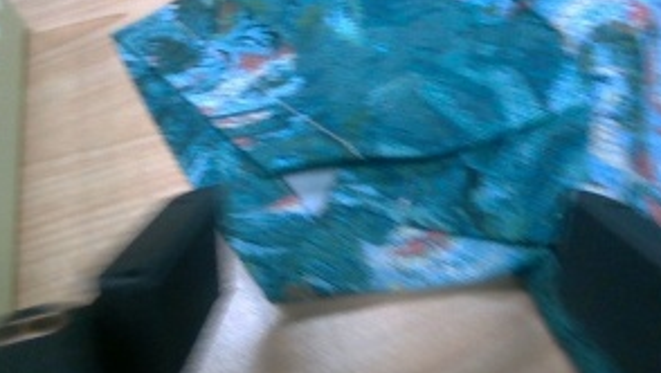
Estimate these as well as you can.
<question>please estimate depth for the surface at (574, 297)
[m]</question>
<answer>0.085 meters</answer>
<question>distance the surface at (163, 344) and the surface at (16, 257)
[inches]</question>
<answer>3.6 inches</answer>
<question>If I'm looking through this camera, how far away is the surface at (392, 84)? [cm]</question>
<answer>14.7 centimeters</answer>
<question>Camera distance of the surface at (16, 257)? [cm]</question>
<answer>13.4 centimeters</answer>
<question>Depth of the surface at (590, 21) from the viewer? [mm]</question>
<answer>149 millimeters</answer>
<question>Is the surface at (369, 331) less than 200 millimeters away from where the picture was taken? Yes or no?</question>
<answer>yes</answer>
